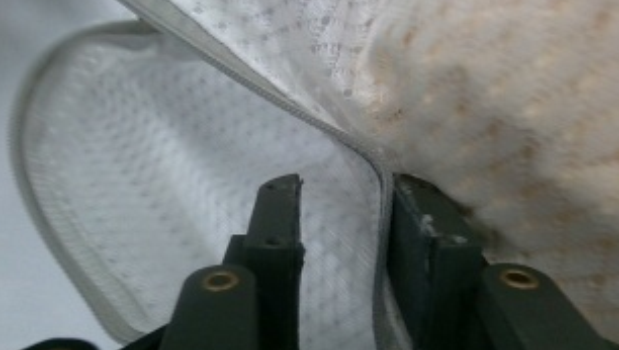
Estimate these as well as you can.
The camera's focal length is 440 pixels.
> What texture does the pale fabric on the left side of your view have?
It has a mesh-like pattern of small dots or holes.
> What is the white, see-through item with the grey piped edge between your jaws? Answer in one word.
Bag
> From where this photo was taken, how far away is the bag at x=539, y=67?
~99 mm
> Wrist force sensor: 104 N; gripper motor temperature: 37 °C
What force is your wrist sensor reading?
104 N
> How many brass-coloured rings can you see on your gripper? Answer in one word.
Two
